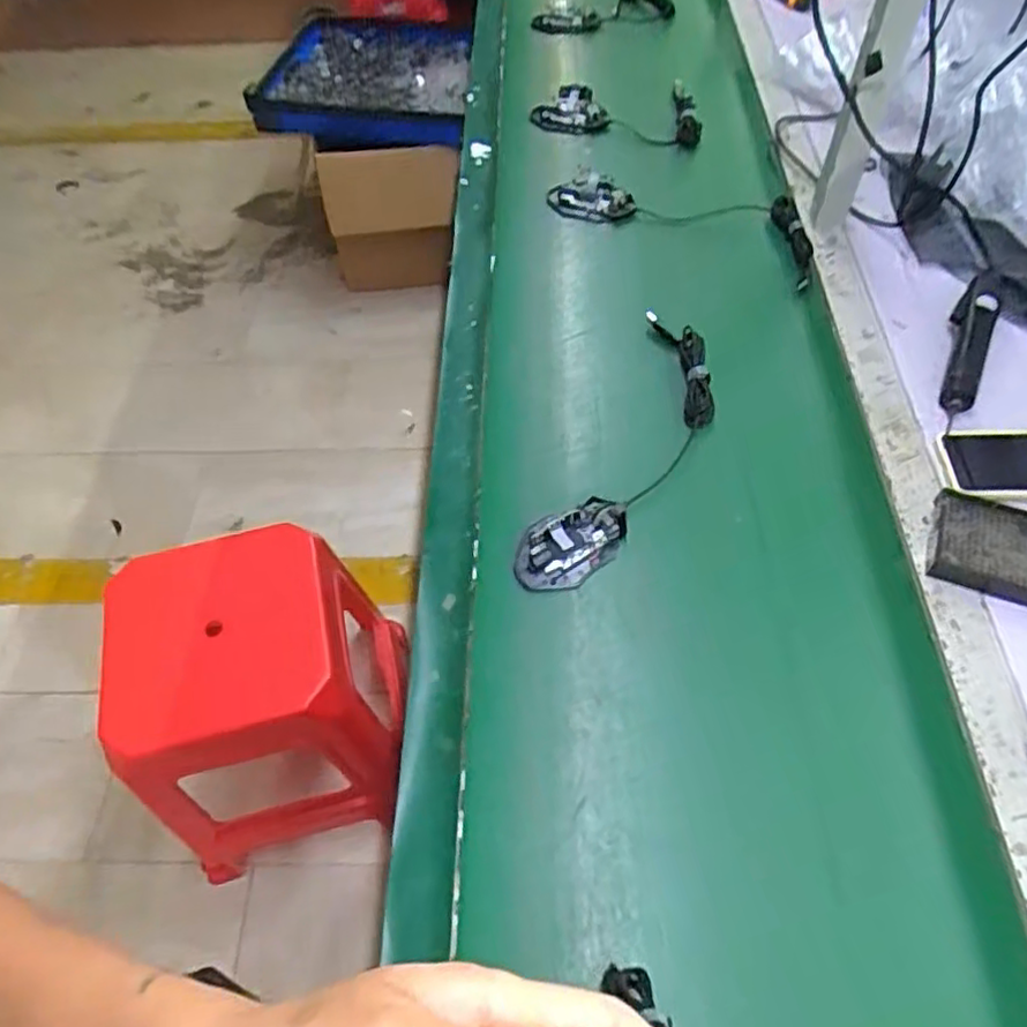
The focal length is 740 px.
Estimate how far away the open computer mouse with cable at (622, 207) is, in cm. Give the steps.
Opposite edges: (547, 191), (811, 275)
Physical size ~ 36.3 cm
Size in the image = sqrt((811 - 547)**2 + (275 - 191)**2) = 277 px
Depth = focal length * physical size / size in the image = 740 * 36.3 / 277 = 97.0 cm
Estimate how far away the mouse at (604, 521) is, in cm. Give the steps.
Opposite edges: (691, 326), (543, 593)
Physical size ~ 30.5 cm
Size in the image = sqrt((691 - 543)**2 + (593 - 326)**2) = 305 px
Depth = focal length * physical size / size in the image = 740 * 30.5 / 305 = 74.0 cm
